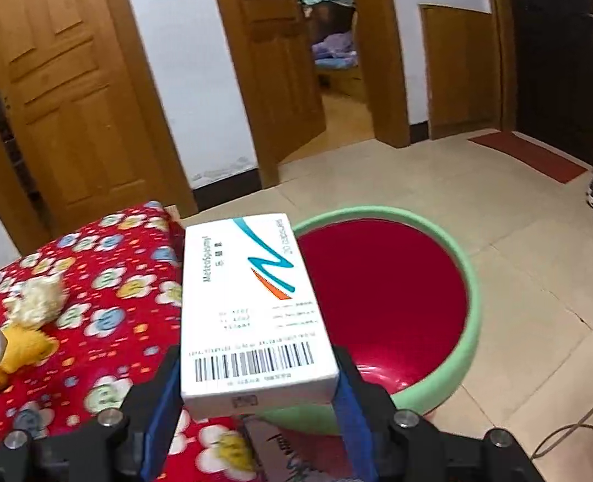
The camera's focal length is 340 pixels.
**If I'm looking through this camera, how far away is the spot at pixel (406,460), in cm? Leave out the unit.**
6.1

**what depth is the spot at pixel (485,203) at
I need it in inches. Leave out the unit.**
53.0

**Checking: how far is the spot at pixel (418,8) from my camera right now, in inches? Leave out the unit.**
60.8

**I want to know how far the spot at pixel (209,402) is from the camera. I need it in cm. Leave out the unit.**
9.1

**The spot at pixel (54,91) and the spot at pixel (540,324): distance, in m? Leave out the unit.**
2.246

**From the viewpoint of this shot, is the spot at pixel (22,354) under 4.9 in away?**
No

